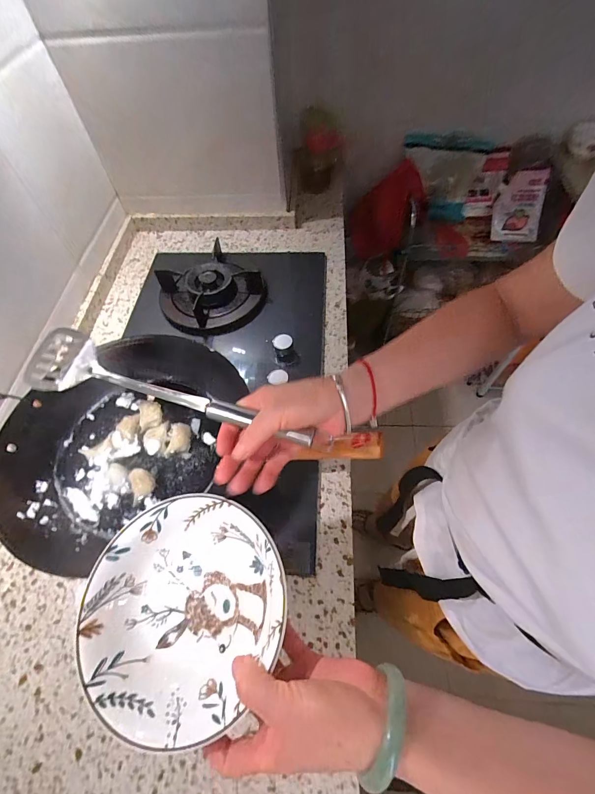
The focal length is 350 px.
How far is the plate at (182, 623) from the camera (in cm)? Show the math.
Opposite edges: (181, 495), (181, 750)
Physical size ~ 21.9 cm
Size in pixels = 750 - 495 = 255 px
Depth = focal length * physical size / size in pixels = 350 * 21.9 / 255 = 30.1 cm
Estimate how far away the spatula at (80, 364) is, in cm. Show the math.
Opposite edges: (25, 375), (313, 435)
Physical size ~ 30.8 cm
Size in pixels = sqrt((313 - 25)**2 + (435 - 375)**2) = 294 px
Depth = focal length * physical size / size in pixels = 350 * 30.8 / 294 = 36.7 cm
